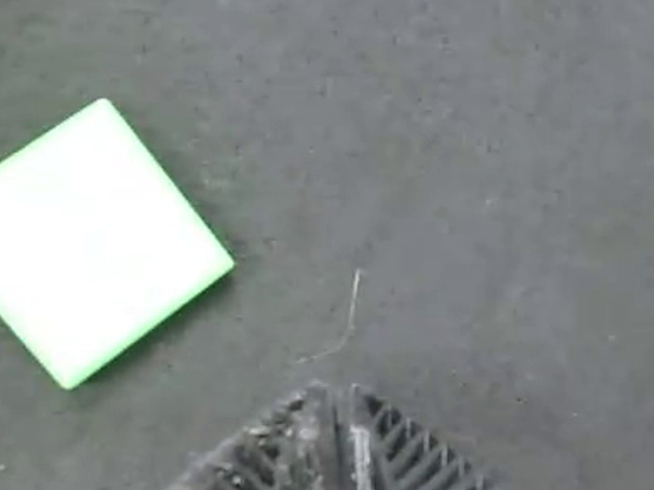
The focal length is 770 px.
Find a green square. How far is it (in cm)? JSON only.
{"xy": [77, 239], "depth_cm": 13.5}
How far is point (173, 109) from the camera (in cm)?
14.6
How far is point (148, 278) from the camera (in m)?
0.138
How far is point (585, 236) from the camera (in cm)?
17.0
